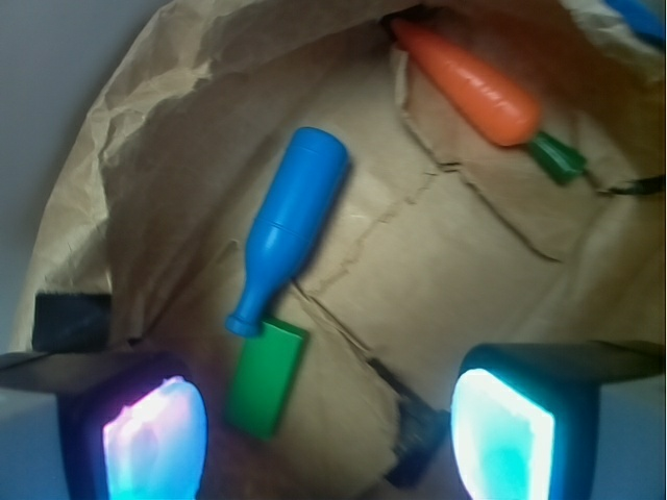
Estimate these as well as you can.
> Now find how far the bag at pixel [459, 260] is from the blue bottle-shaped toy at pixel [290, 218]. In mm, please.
Approximately 96 mm
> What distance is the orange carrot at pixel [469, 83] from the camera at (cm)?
Approximately 17.5 cm
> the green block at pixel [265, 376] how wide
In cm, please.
Approximately 3.3 cm
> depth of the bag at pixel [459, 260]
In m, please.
Approximately 0.189 m
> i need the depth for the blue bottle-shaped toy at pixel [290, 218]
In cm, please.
Approximately 17.3 cm
